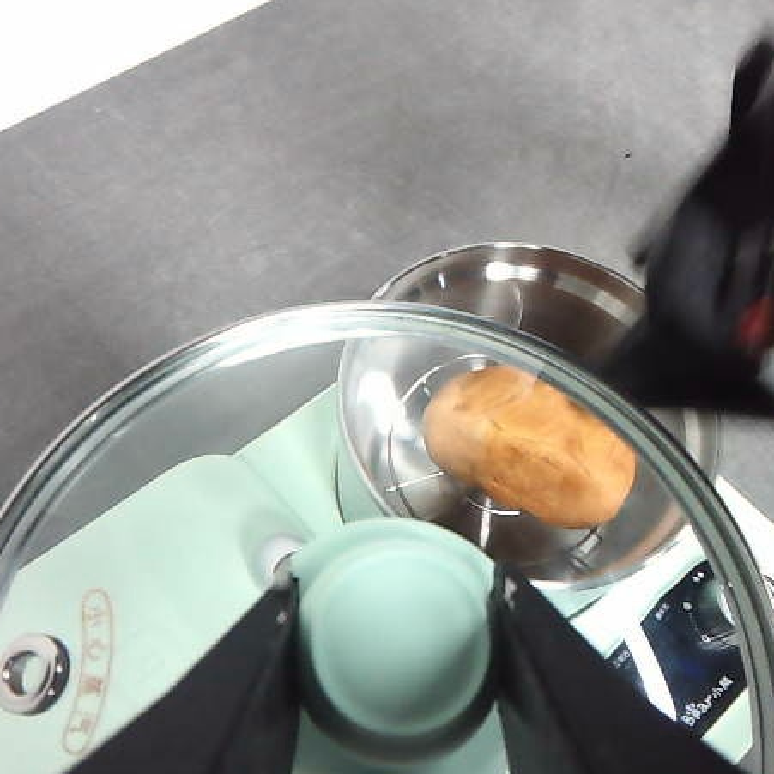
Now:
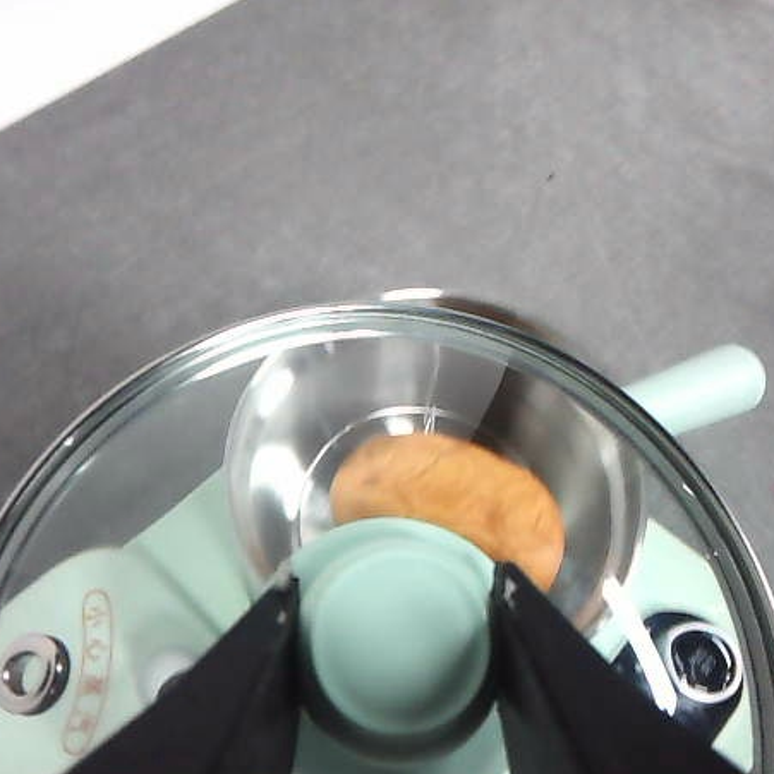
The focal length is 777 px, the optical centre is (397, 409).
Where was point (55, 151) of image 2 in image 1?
[164, 101]
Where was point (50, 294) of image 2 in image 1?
[156, 232]
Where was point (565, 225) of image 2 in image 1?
[639, 202]
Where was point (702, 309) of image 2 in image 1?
hidden
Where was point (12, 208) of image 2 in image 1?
[123, 151]
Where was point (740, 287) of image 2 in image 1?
out of view
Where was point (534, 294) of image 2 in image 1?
[606, 265]
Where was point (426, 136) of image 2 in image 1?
[510, 109]
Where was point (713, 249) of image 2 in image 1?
out of view
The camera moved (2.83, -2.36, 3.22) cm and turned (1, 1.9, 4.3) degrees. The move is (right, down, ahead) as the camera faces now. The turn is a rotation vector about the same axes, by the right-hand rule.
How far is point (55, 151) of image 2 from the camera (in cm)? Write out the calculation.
In image 1: (164, 101)
Lens distortion: small
Without the rotation = (164, 101) rotated by (-1, -1.9, -4.3) degrees = (115, 133)
Disparity in x = 115 - 55 = 60 px
Pixels from centre = 115 - 397 = -282 px
Depth = (focal length * move right - pixels from centre * move ahead) / disparity = (777 * 2.83 - (-282) * 3.22) / 60 = (2198.91 - (-908.04)) / 60 = 3106.95 / 60 = 51.8 cm
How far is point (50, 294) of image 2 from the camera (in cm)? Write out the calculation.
In image 1: (156, 232)
Lens distortion: small
Without the rotation = (156, 232) rotated by (-1, -1.9, -4.3) degrees = (116, 264)
Disparity in x = 116 - 50 = 66 px
Pixels from centre = 116 - 397 = -281 px
Depth = (focal length * move right - pixels from centre * move ahead) / disparity = (777 * 2.83 - (-281) * 3.22) / 66 = (2198.91 - (-904.82)) / 66 = 3103.73 / 66 = 47.0 cm
